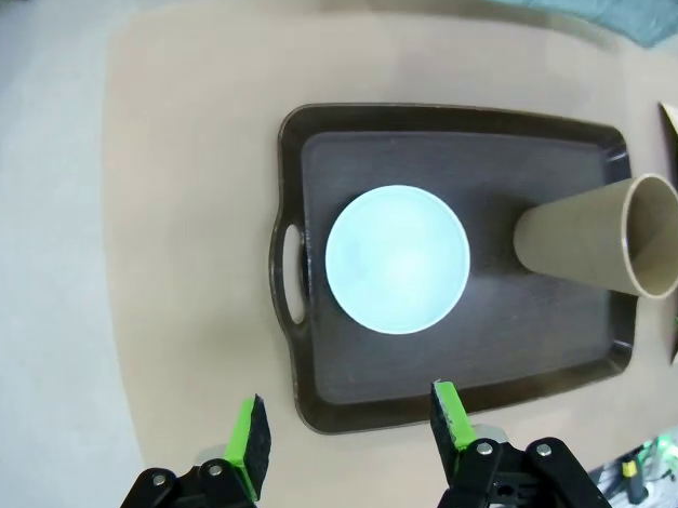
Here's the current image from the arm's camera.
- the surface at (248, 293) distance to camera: 34.1 centimeters.
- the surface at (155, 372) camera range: 33.1 centimeters.
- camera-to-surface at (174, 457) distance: 33.3 centimeters.
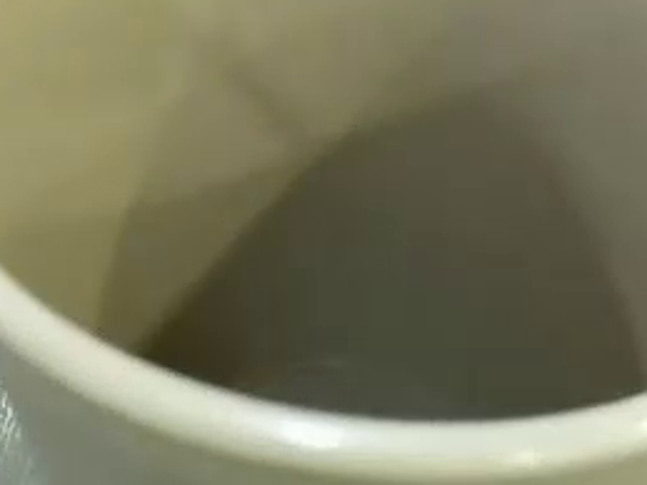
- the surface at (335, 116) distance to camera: 11.9 centimeters.
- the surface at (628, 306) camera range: 10.8 centimeters.
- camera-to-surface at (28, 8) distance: 8.5 centimeters.
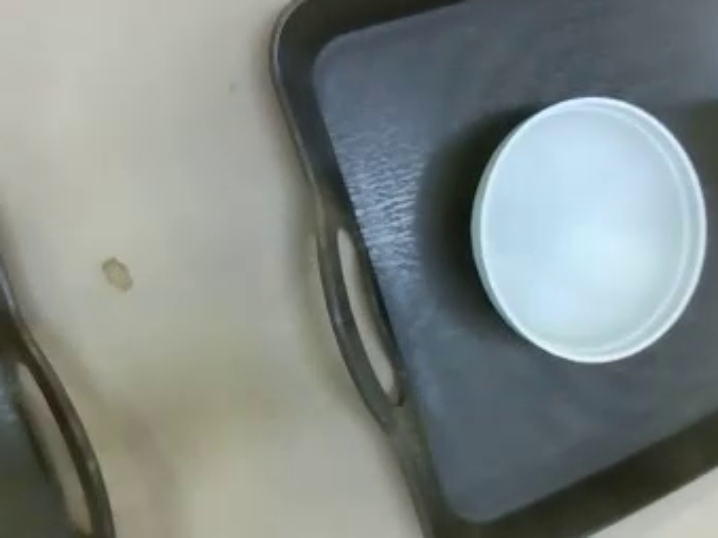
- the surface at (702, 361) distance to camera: 40.2 centimeters.
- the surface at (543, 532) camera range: 36.7 centimeters.
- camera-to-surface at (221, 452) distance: 34.6 centimeters.
